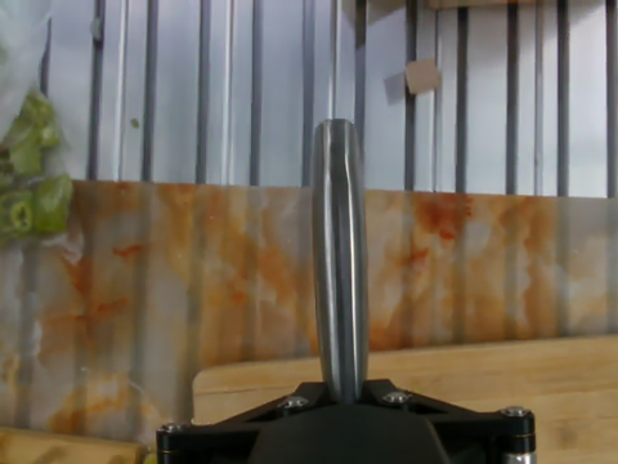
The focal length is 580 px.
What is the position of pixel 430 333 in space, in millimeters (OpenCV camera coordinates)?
(94, 78, 441)

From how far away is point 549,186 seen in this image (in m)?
0.448

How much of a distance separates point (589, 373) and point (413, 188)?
0.190 metres

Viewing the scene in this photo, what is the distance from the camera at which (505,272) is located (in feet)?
1.455

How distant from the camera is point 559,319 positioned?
440 millimetres

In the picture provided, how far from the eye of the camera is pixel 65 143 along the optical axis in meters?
0.457

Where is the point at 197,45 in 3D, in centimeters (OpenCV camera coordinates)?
(-8.6, -14.4, 46.3)

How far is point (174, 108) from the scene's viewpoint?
459 mm

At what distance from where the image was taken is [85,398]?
44.3 cm

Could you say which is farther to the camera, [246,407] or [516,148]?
[516,148]

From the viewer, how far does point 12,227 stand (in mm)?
429

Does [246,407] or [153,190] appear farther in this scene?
[153,190]

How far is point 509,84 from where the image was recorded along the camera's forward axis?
45.5cm

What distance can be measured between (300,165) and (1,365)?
0.266 meters

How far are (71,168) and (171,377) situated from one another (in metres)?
0.175

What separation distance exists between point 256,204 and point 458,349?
0.618 ft

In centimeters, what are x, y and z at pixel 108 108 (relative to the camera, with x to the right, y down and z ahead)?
(-15.2, -9.4, 46.0)

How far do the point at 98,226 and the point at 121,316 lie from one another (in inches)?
2.76

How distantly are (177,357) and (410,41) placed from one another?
30.3 cm

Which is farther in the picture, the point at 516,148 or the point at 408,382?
the point at 516,148

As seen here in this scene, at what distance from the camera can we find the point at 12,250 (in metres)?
0.452
